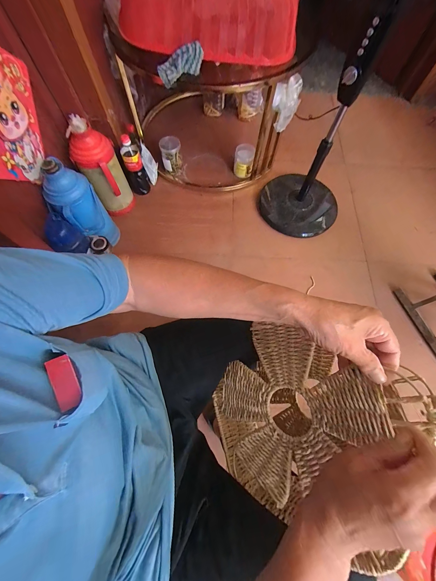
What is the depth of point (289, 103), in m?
0.855
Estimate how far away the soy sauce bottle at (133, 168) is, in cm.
103.5
